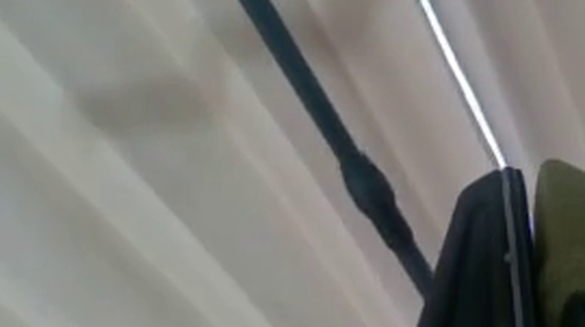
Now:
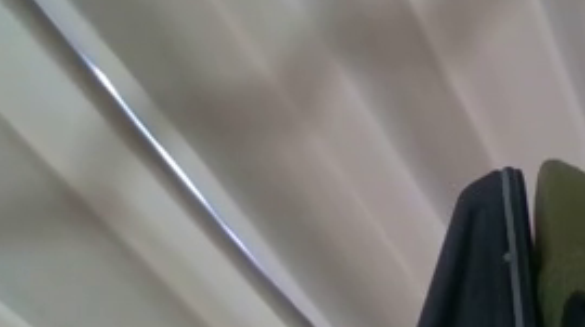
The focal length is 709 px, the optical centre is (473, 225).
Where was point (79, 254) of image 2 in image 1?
[343, 56]
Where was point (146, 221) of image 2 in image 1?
[398, 32]
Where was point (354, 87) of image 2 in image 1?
out of view
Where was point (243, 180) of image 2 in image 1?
out of view
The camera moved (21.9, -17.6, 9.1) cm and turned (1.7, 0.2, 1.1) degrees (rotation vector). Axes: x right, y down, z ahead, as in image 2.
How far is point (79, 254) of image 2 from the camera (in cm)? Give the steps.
In image 1: (343, 56)
Lens distortion: small
Corrected for the turn = (343, 56) rotated by (-1.7, -0.2, -1.1) degrees = (338, 81)
Shift in x = 338 - 79 = 259 px
Pixels from centre = 338 - 473 = -135 px
Depth = (focal length * move right - pixels from centre * move ahead) / shift = (709 * 21.9 - (-135) * 9.1) / 259 = (15527.1 - (-1228.5)) / 259 = 16755.6 / 259 = 64.7 cm
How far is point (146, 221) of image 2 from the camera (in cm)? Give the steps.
In image 1: (398, 32)
Lens distortion: small
Corrected for the turn = (398, 32) rotated by (-1.7, -0.2, -1.1) degrees = (393, 56)
Shift in x = 393 - 146 = 247 px
Pixels from centre = 393 - 473 = -80 px
Depth = (focal length * move right - pixels from centre * move ahead) / shift = (709 * 21.9 - (-80) * 9.1) / 247 = (15527.1 - (-728)) / 247 = 16255.1 / 247 = 65.8 cm
